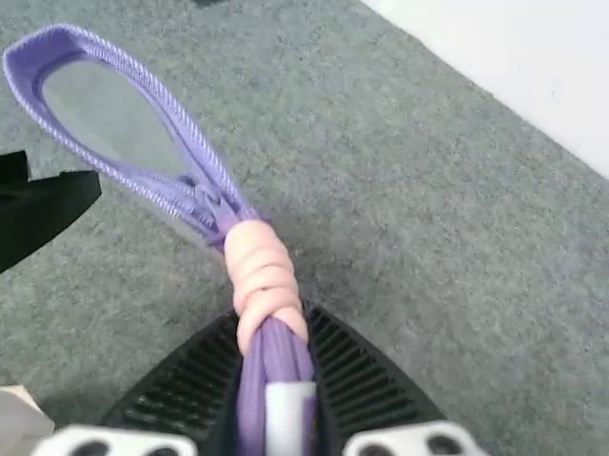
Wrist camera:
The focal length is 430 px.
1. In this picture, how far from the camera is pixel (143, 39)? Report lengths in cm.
45.0 cm
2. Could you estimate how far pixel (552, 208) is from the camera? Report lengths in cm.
40.5 cm
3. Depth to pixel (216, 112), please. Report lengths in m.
0.417 m
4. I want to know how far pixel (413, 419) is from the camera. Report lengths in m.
0.081 m
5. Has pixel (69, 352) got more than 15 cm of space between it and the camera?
Yes
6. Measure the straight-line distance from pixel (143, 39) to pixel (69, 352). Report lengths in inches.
12.6 in
